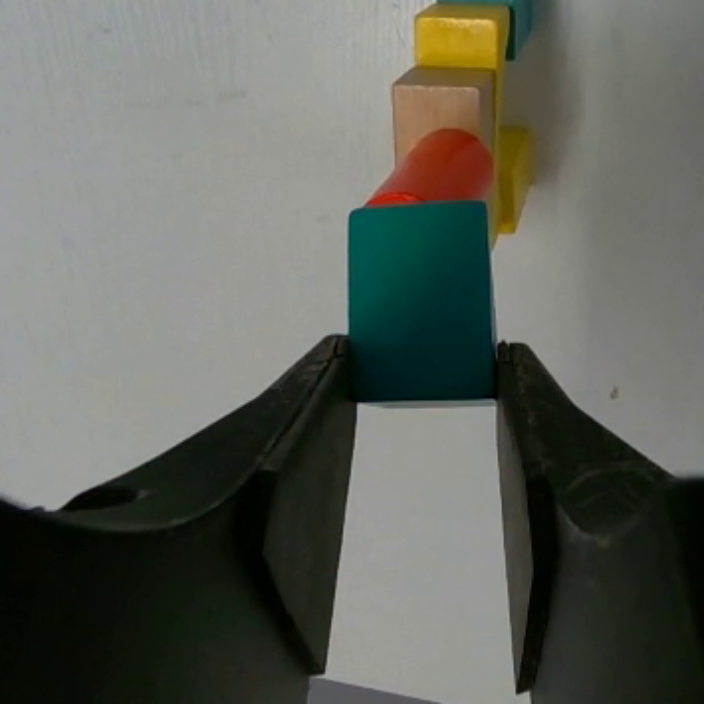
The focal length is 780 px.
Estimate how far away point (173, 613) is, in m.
0.06
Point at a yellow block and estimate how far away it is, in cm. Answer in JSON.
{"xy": [516, 139], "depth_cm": 29.7}
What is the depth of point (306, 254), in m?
0.36
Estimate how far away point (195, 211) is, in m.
0.36
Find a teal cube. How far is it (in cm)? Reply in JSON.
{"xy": [419, 264], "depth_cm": 14.1}
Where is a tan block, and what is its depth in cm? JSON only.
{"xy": [433, 100], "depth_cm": 21.2}
